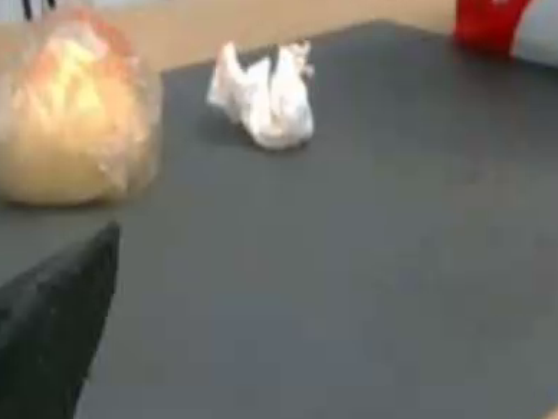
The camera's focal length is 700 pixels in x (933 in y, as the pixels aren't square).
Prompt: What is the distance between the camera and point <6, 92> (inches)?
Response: 12.7 in from the camera.

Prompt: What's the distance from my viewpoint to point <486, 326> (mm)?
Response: Around 250 mm.

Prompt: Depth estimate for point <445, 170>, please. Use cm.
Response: About 36.7 cm from the camera.

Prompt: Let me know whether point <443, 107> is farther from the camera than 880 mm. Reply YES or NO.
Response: NO

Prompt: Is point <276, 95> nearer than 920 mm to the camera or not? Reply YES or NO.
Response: YES

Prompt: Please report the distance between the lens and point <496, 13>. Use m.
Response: Point <496, 13> sits about 0.530 m away.

